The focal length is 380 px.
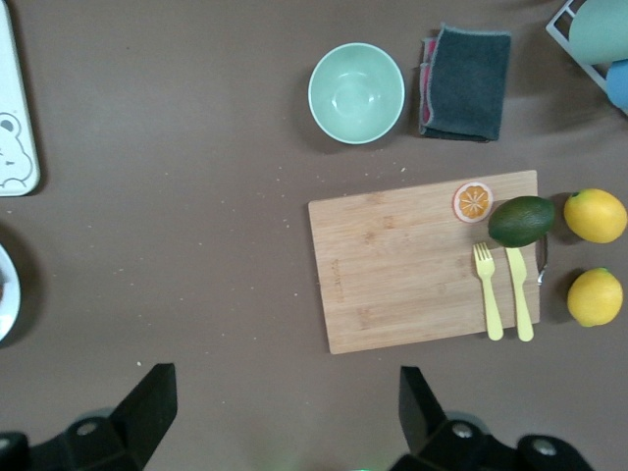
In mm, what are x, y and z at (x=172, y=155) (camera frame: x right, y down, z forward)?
(-202, -114, 530)

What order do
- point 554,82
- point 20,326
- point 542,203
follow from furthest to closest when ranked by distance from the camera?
1. point 20,326
2. point 554,82
3. point 542,203

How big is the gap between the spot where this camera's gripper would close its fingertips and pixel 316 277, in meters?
0.409

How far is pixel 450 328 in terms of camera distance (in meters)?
0.582

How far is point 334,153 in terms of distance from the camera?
0.536 meters

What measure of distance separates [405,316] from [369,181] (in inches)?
8.33

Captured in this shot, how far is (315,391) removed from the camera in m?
0.612

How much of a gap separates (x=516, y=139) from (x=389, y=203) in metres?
0.205

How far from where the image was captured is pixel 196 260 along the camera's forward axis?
0.562 metres

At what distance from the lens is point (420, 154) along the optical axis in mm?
539

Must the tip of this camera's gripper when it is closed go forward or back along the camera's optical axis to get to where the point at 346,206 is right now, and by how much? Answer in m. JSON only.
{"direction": "forward", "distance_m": 0.375}

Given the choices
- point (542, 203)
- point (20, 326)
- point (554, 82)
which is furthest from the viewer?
point (20, 326)

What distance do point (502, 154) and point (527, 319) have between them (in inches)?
10.01

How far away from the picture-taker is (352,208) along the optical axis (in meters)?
0.539

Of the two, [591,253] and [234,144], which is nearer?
[234,144]

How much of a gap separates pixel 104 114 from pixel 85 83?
4.4 centimetres

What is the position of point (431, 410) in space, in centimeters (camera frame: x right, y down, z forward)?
(3.5, 5.3, 11.5)

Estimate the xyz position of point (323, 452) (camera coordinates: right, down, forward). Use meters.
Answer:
(0.012, 0.364, 0.637)

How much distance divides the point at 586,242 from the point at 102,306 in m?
0.742

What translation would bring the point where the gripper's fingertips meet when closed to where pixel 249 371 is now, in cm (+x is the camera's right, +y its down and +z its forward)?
(-9.5, 15.4, 43.9)

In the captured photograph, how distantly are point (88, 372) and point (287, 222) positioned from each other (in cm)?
39.7

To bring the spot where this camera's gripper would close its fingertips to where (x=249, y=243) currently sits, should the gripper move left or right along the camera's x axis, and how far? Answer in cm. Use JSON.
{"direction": "left", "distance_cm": 8.7}

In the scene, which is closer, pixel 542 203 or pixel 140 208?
pixel 542 203

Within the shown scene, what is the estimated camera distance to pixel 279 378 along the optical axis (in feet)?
1.988

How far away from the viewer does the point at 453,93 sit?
0.502 m

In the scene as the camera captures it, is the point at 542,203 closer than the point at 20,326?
Yes

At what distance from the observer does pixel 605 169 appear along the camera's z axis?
55.0cm
